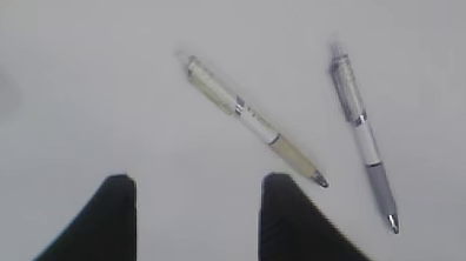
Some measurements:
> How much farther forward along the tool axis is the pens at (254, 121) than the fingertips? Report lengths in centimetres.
The fingertips would draw level with the pens at (254, 121) after a forward move of 26.8 cm.
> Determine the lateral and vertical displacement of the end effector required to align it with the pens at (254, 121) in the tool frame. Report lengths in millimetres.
To center the pens at (254, 121) on the tool axis, the gripper moves 42 mm to the right and 113 mm down.
